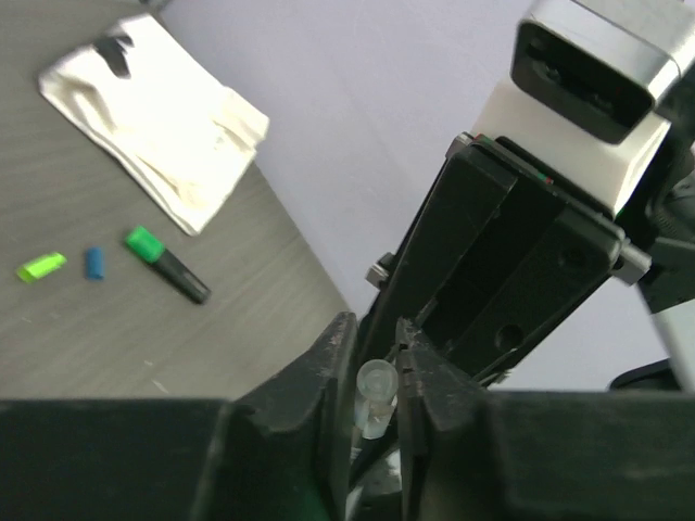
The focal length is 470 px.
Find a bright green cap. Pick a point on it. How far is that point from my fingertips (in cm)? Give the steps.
Where the fingertips would meet: at (373, 319), depth ≈ 14.9 cm
Bright green cap: at (142, 241), depth ≈ 48.3 cm
Ahead = object depth - fingertip depth = 48.3 - 14.9 = 33.4 cm
Right of the fingertips ≈ -24.4 cm
Down from the fingertips ≈ -4.1 cm
Straight-line distance = √(ahead² + right² + down²) = √(33.4² + (-24.4)² + (-4.1)²) = 41.6 cm
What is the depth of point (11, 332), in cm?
35.9
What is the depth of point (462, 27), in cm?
63.9
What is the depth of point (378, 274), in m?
0.222
